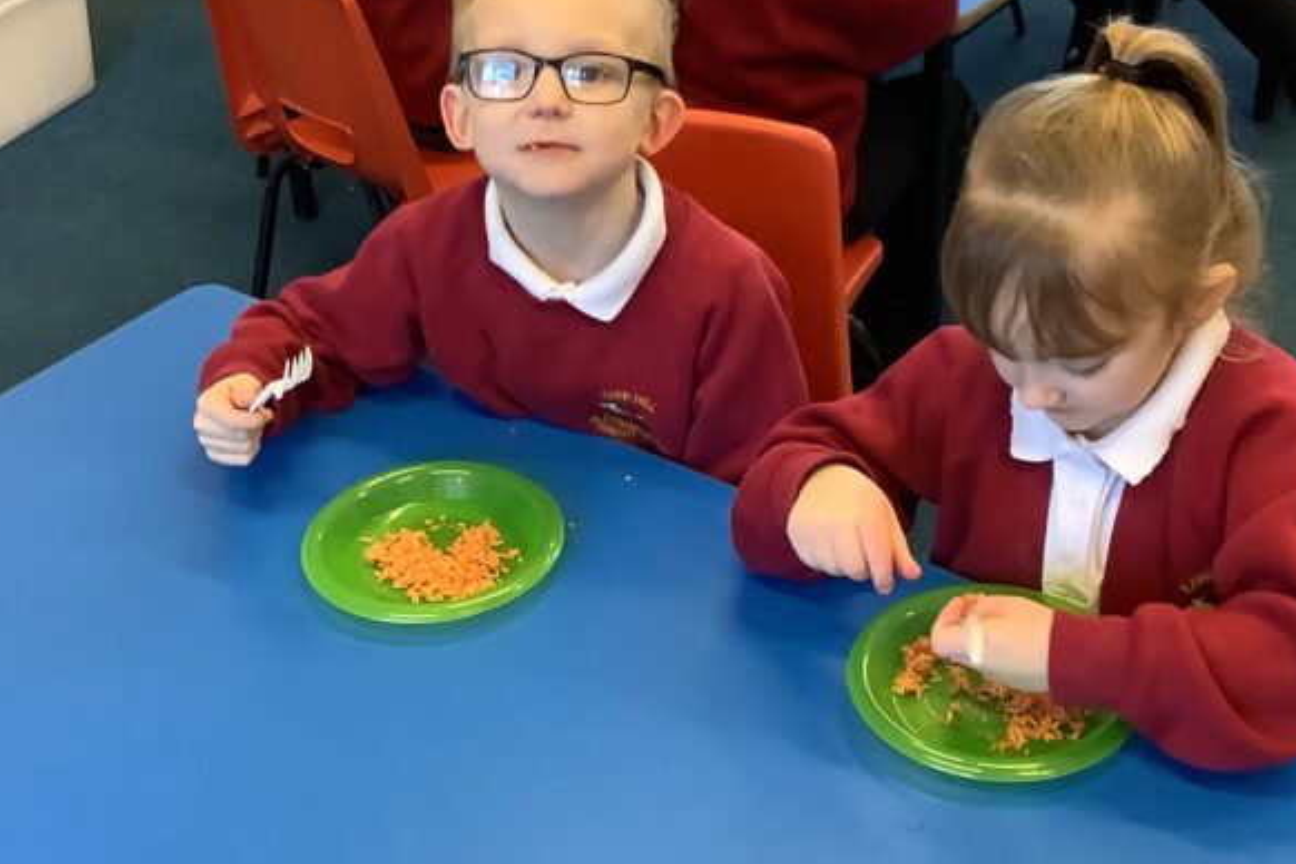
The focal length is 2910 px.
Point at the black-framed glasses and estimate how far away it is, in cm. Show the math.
Position in the image: (568, 72)
Edge pixels: (457, 72), (666, 79)
Apparent span = sqrt((666 - 457)^2 + (79 - 72)^2) = 209 px
True span: about 14.6 cm
Depth = focal length * true span / apparent span = 2910 * 14.6 / 209 = 203.3 cm
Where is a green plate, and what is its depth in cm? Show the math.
Position in the image: (969, 720)
Edge pixels: (853, 646), (1081, 771)
Apparent span = sqrt((1081 - 853)^2 + (771 - 646)^2) = 260 px
True span: about 15.7 cm
Depth = focal length * true span / apparent span = 2910 * 15.7 / 260 = 175.7 cm
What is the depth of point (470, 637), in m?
1.850
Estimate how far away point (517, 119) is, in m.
2.022
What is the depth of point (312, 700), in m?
1.803
